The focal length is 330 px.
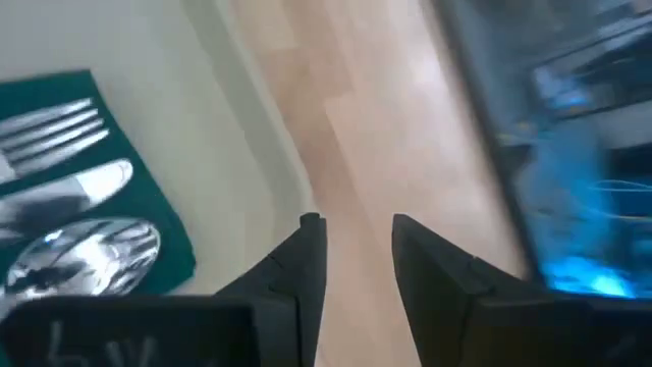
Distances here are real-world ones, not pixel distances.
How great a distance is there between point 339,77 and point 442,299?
0.869ft

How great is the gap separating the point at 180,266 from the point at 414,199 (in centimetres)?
23.8

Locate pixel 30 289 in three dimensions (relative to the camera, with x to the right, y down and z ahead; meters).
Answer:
(-0.127, 0.046, 0.141)

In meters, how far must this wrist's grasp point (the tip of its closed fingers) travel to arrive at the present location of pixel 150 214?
0.12

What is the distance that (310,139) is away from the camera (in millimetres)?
271

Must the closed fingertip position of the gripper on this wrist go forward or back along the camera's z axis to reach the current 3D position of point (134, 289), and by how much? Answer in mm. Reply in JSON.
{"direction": "forward", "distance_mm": 53}

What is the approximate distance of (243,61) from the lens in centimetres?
21.9

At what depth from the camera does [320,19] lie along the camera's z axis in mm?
301

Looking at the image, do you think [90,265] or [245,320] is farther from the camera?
[90,265]

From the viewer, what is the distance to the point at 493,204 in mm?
446

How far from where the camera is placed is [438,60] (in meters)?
0.42

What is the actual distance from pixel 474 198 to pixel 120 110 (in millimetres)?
389

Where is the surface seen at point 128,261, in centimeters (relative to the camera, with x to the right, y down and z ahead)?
(-9.7, 3.9, 16.2)

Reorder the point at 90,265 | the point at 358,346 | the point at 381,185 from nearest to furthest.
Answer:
the point at 90,265, the point at 358,346, the point at 381,185

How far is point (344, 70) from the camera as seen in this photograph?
0.31 meters

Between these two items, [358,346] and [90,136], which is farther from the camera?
[358,346]

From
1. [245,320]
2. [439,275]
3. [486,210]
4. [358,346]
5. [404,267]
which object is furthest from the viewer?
[486,210]

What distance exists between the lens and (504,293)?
0.06m

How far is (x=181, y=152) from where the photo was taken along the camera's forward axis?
0.20m

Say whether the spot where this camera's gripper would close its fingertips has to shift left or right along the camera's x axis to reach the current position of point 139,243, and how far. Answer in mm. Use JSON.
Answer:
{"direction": "left", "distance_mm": 105}

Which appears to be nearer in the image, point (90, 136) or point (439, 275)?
point (439, 275)

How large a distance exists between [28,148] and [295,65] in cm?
18.6

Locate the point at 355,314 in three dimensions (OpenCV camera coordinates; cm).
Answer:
(2.6, 10.7, 27.0)

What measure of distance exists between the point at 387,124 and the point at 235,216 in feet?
0.62

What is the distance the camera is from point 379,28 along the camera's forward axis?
35.5cm

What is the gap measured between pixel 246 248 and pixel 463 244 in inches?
10.77

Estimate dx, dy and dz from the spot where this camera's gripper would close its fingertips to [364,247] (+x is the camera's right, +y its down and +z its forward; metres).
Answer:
(0.025, 0.037, 0.179)
